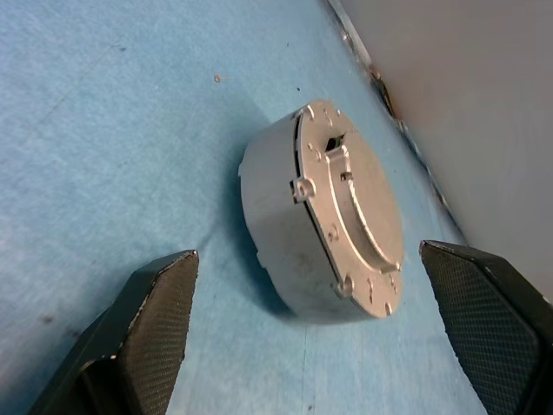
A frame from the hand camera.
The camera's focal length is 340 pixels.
The difference in camera distance, the lid @ (350, 208) minus the spot at pixel (23, 144), is 0.041 metres.
The estimated depth of the spot at pixel (263, 215) from the camera is 0.124 metres.
The direct distance between the lid @ (350, 208) and the spot at pixel (23, 144) works out to 0.102 metres.
